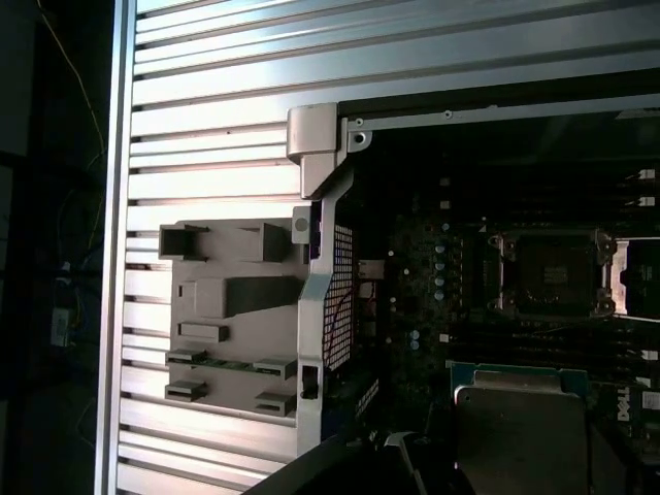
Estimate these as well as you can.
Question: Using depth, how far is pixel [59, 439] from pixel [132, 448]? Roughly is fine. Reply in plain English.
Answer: I'd say 1.24 meters.

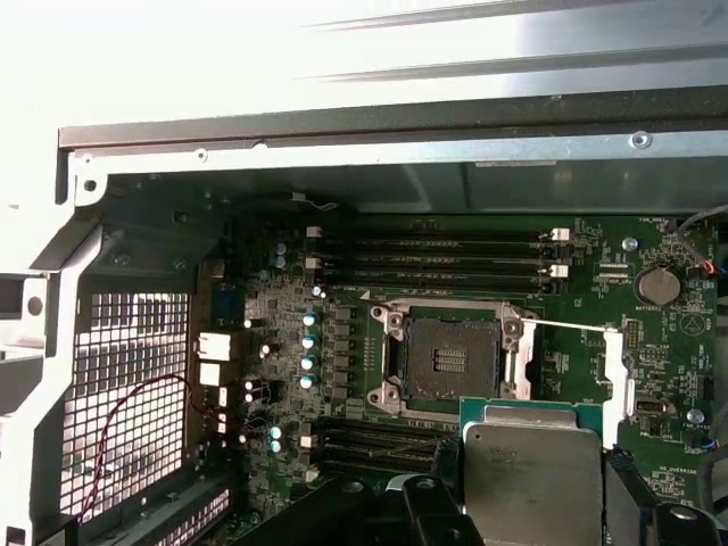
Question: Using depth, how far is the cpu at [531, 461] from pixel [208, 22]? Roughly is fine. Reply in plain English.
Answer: I'd say 0.32 meters.

